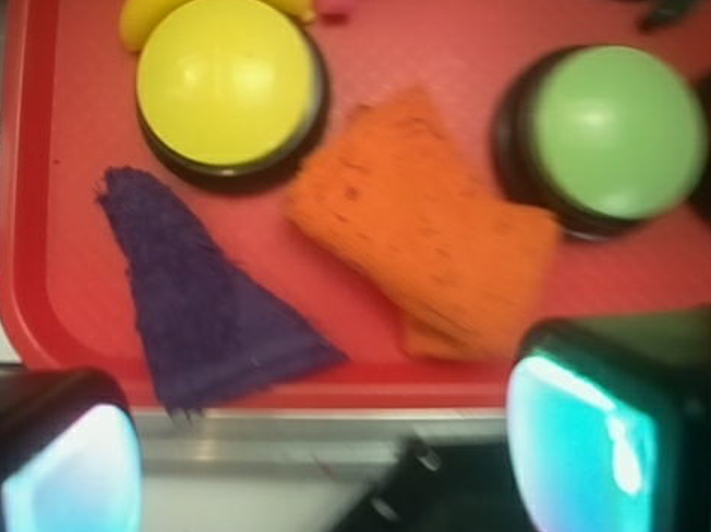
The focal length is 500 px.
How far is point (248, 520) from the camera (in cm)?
21.6
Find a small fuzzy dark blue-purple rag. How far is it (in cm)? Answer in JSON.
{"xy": [221, 339], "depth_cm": 20.3}
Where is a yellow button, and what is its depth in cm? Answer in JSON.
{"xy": [224, 79], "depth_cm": 19.2}
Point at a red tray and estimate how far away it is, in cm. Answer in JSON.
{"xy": [463, 32], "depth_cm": 23.1}
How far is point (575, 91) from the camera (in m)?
0.20
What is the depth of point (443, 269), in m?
0.19
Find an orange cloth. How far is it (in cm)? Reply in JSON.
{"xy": [389, 195], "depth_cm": 18.9}
